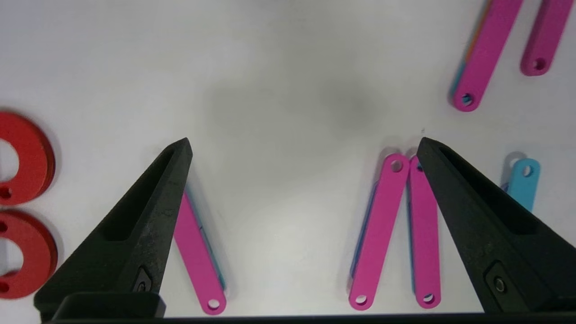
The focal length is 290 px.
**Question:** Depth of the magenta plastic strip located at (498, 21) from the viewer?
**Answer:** 20.5 centimetres.

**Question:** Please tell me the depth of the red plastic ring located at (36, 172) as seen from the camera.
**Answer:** 21.2 centimetres.

